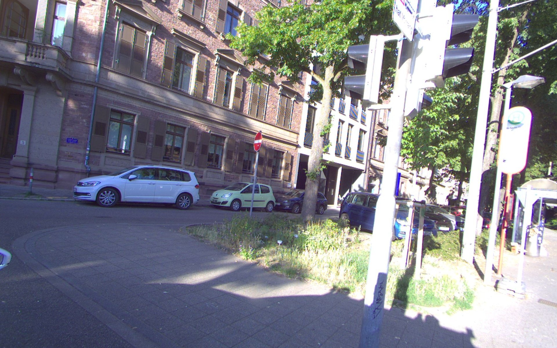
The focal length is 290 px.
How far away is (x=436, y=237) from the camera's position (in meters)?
9.59

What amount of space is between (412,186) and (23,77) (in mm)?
41767

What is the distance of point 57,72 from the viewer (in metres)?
11.4

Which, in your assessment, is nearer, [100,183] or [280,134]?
[100,183]

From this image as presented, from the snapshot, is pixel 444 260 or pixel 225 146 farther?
pixel 225 146

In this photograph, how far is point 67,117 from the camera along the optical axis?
12434mm

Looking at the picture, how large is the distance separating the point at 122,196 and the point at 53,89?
6.24 metres

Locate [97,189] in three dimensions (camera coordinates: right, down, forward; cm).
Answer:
(-616, 24, 966)

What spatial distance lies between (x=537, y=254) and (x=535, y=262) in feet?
5.70

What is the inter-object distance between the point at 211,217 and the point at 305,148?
13.8 m

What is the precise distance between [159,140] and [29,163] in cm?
528

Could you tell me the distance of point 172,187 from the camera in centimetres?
1142

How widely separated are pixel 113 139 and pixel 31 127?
305 cm

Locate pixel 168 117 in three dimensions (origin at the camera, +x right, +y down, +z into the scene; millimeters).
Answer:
(-5860, -3271, 15129)

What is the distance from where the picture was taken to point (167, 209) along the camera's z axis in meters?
11.7

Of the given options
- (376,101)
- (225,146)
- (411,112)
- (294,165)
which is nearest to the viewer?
(411,112)

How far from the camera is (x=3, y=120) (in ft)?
42.5

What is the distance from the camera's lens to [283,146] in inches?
843

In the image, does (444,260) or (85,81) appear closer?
(444,260)

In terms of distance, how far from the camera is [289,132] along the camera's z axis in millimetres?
21755

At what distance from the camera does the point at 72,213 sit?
7800mm

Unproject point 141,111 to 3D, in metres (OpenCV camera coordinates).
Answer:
(-6.83, -3.33, 14.17)

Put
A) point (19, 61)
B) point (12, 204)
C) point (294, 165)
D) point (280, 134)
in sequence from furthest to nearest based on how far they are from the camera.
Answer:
point (294, 165)
point (280, 134)
point (19, 61)
point (12, 204)
